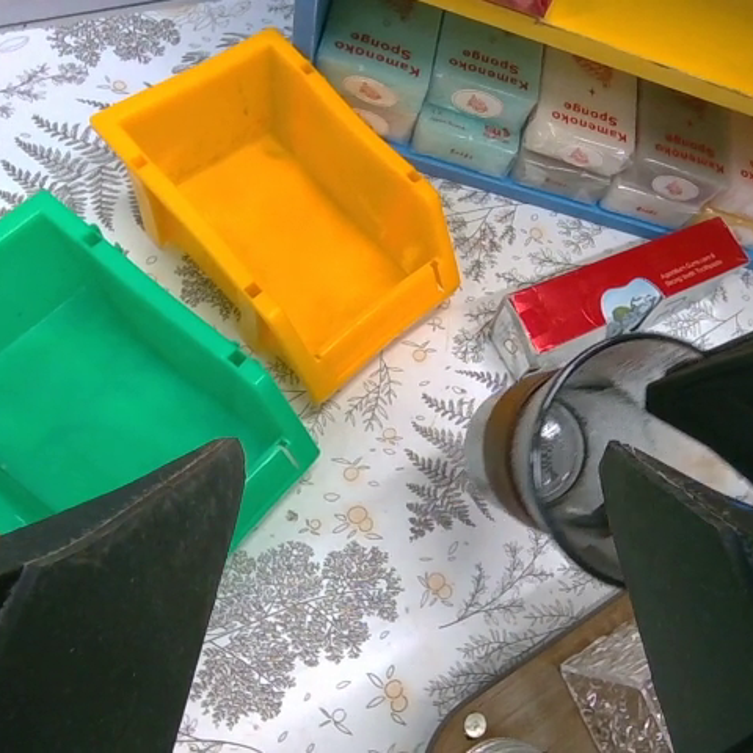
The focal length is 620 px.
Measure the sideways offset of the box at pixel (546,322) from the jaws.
Just about 7.2 centimetres to the right.
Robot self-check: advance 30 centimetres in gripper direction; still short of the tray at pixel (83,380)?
no
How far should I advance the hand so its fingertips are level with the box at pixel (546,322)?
The box at pixel (546,322): 18.6 centimetres.
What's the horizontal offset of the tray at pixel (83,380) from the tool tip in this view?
Maybe 19.0 centimetres to the left.
